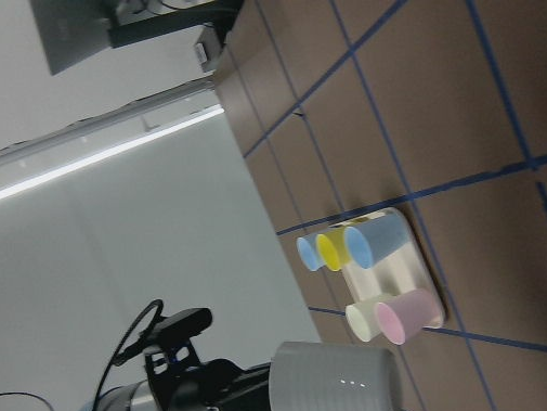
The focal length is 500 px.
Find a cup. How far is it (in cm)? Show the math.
Position in the image: (415, 309)
Edge pixels: (380, 327), (440, 304)
Apparent span = √((440 - 380)² + (327 - 304)²) = 64 px
Real span ≈ 10.7 cm
Depth = focal length · real span / apparent span = 500 · 10.7 / 64 = 83.6 cm
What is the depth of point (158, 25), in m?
1.088
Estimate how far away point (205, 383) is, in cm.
42.2
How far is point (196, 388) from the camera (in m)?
0.418
